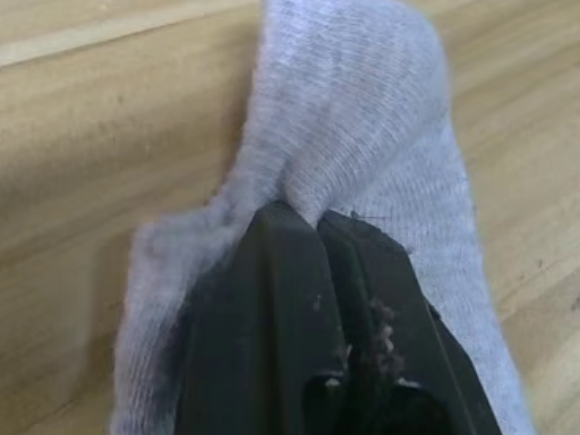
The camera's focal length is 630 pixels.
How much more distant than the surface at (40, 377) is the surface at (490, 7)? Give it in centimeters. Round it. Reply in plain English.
Seen from the camera, the surface at (490, 7) lies further off than the surface at (40, 377) by about 7 centimeters.

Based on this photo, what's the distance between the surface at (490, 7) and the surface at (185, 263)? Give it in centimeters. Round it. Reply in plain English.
The segment joining the surface at (490, 7) and the surface at (185, 263) has a length of 12 centimeters.

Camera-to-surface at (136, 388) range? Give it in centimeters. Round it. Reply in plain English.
The depth of the surface at (136, 388) is 8 centimeters.

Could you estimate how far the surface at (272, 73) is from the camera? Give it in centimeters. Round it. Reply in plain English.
In camera coordinates, the surface at (272, 73) has a depth of 10 centimeters.

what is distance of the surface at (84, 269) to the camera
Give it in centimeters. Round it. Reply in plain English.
The camera sees the surface at (84, 269) at a depth of 10 centimeters.

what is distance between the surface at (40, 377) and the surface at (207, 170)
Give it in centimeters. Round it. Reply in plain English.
From the surface at (40, 377) to the surface at (207, 170) it is 4 centimeters.

